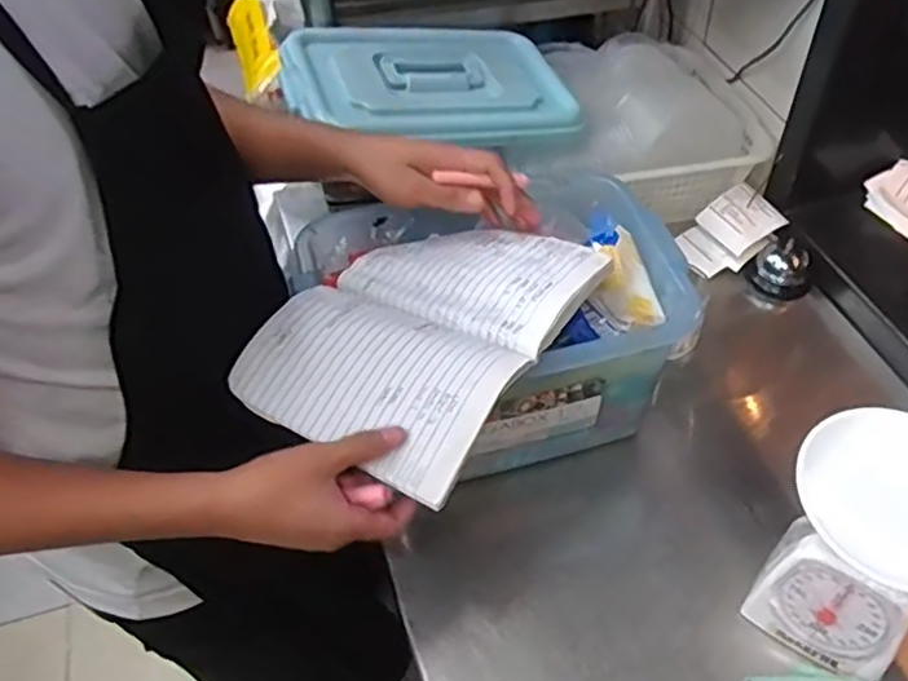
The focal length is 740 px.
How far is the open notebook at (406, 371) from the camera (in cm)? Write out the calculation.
Edge pixels: (557, 237), (383, 484)
Actual size ≈ 24.7 cm
Apparent size = √((557 - 383)² + (484 - 237)²) = 302 px
Distance from the camera = focal length · actual size / apparent size = 740 · 24.7 / 302 = 60.5 cm
